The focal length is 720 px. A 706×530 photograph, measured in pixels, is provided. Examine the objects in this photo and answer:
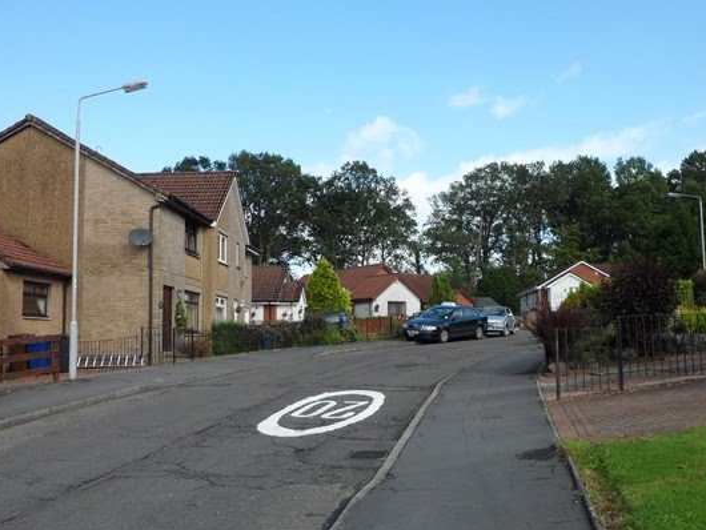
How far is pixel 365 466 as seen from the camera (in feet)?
28.1

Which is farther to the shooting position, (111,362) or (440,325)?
(440,325)

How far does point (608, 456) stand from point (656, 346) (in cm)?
839

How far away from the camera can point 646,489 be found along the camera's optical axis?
6.03m

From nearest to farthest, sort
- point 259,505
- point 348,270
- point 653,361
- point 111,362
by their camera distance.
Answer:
point 259,505 → point 653,361 → point 111,362 → point 348,270

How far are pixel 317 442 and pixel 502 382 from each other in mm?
6702

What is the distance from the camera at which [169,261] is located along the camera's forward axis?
25611 mm

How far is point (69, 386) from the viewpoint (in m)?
15.8

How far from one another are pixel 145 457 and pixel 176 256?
17748 millimetres

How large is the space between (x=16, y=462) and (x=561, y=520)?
6.82 m

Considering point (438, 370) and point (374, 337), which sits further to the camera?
point (374, 337)

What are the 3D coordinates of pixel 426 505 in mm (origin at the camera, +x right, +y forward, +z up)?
(686, 6616, -2232)

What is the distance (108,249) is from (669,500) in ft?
72.9

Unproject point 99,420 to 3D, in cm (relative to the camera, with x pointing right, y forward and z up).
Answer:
(-425, 1217, -261)

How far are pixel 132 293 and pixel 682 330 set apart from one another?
1712cm

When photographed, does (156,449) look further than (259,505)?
Yes

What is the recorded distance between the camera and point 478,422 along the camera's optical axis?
10841 mm

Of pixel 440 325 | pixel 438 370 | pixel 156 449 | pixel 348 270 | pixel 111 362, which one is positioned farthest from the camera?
pixel 348 270

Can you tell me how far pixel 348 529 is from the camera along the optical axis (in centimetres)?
600

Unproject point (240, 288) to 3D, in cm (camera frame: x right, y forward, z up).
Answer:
(-549, 3528, -114)

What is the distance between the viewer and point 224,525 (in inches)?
249

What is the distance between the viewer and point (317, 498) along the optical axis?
7181 millimetres

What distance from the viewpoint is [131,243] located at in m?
24.6
